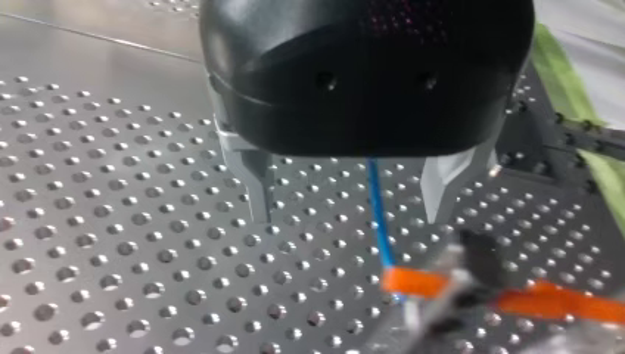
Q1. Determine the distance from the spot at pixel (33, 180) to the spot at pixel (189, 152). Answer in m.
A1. 0.085 m

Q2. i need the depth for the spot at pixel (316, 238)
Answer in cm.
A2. Approximately 26.1 cm.

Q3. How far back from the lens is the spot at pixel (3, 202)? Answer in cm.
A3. It's 23.0 cm away.

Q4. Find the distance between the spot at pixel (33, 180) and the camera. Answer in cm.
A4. It's 24.3 cm away.

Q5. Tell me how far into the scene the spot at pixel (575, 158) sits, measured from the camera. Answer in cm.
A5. Roughly 37.6 cm.

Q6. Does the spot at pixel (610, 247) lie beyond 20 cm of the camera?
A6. yes

